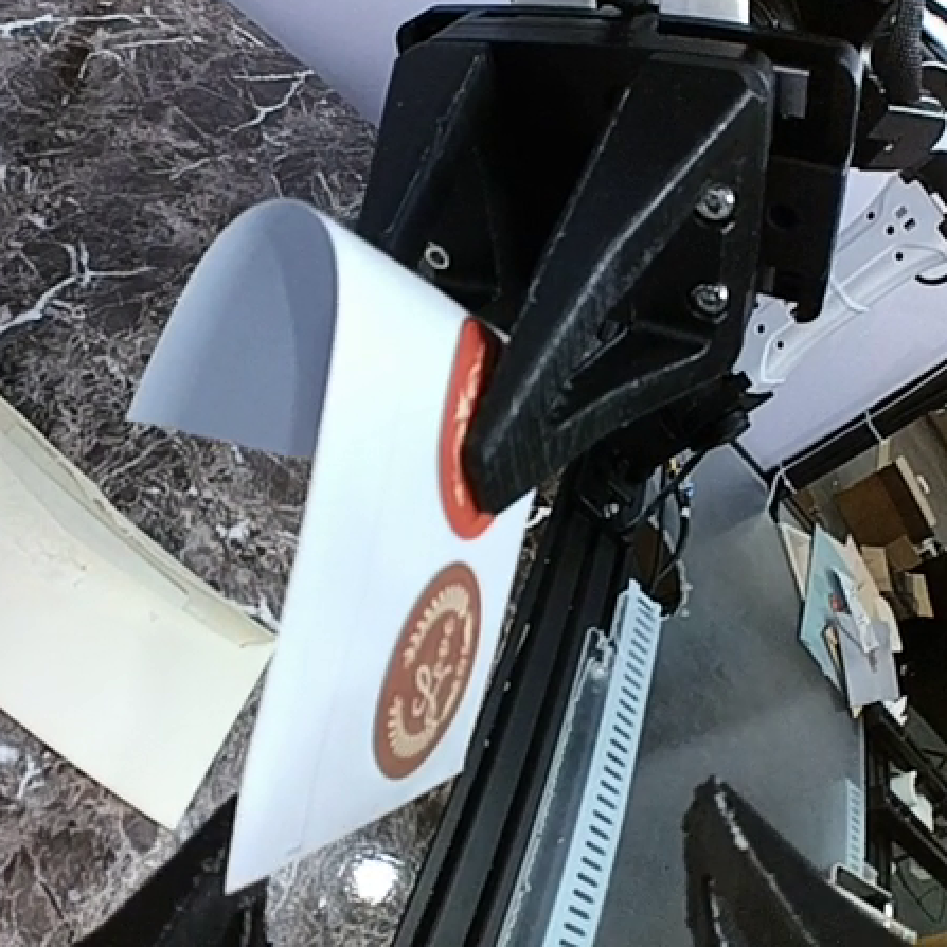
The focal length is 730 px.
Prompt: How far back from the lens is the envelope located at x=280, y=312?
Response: 8 cm

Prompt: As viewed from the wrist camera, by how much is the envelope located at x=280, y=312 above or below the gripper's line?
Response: up: 7 cm

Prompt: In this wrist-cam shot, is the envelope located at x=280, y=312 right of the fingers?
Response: no

